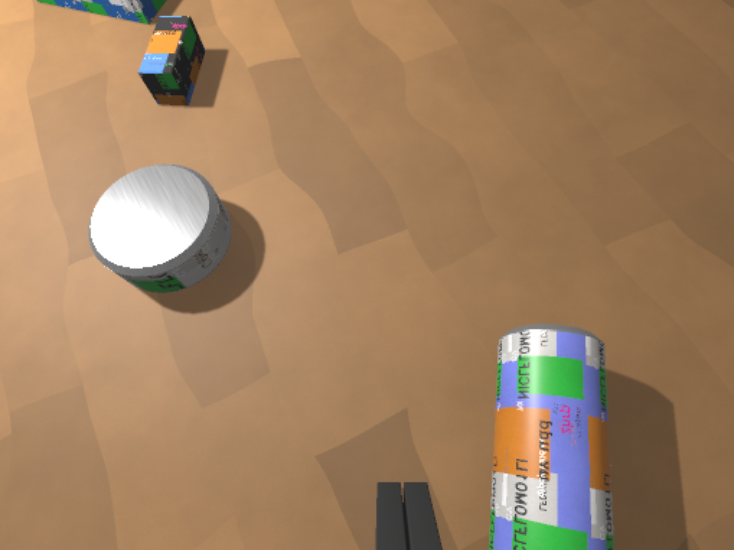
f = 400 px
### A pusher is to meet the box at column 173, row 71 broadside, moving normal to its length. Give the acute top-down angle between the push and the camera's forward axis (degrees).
86°

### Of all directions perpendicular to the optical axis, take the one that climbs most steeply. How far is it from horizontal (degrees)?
25°

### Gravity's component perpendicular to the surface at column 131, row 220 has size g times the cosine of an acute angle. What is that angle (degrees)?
0°

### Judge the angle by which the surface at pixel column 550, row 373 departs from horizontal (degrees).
20°

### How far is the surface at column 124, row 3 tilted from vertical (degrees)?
0°

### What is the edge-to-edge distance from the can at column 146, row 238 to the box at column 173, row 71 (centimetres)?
8.6 centimetres

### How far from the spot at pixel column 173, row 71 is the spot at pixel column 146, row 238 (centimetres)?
15.1 centimetres

